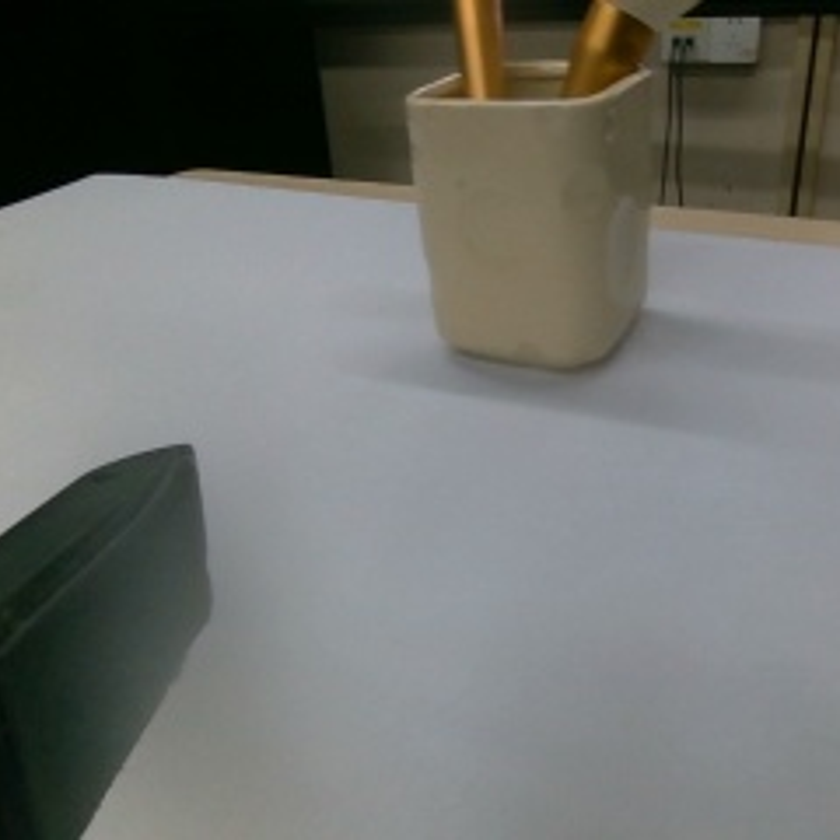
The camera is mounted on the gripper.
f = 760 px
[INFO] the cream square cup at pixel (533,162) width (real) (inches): 3.7
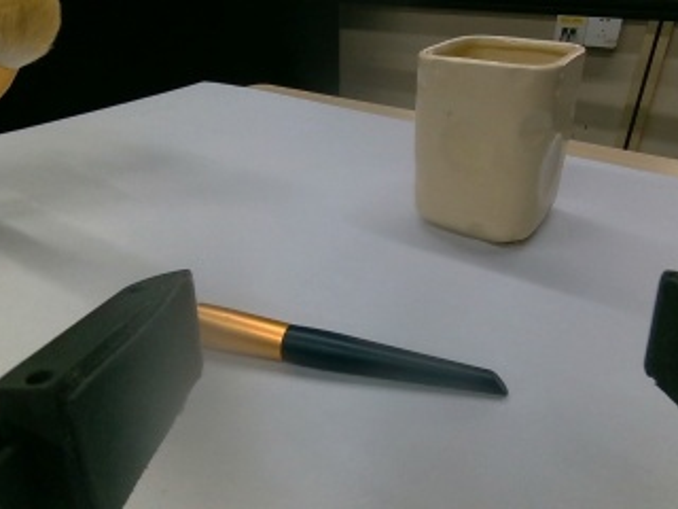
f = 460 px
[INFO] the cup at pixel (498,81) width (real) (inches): 3.4
